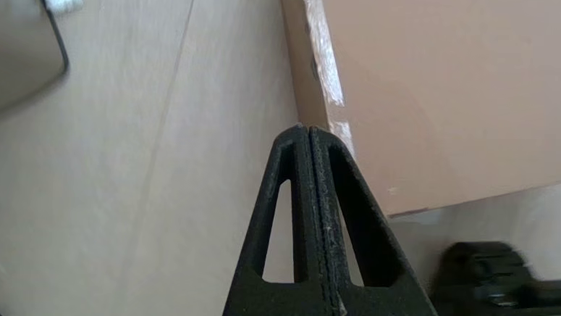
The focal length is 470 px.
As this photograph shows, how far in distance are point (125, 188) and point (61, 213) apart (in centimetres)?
9.7

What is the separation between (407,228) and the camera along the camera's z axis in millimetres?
668

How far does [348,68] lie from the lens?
20.30 inches

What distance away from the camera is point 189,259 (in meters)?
0.659

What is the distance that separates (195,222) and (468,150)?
37.8 cm

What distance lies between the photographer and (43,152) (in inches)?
25.66

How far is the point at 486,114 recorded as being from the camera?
52.7 cm

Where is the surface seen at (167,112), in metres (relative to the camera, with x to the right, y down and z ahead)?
(-0.160, -0.064, 0.661)

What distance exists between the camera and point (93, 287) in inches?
25.47

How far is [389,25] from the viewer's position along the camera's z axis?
0.520m

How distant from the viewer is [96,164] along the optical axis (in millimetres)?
658

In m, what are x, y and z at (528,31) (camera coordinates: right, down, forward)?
(0.275, -0.141, 0.531)

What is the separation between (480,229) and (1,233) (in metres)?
0.683

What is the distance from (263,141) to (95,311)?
13.12 inches

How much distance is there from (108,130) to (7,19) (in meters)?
0.215

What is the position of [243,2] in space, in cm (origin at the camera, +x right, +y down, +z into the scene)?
(-5.2, -21.6, 65.8)

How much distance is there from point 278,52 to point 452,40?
9.51 inches

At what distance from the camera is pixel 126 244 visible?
2.159 feet
